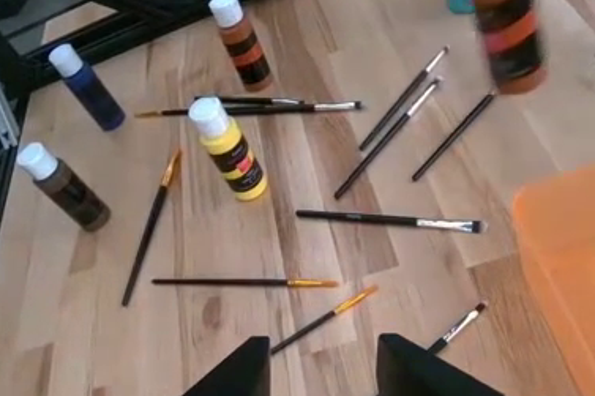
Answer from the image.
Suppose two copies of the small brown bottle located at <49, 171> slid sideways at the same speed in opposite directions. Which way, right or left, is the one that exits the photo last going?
right
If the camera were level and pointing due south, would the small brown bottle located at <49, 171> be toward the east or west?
east
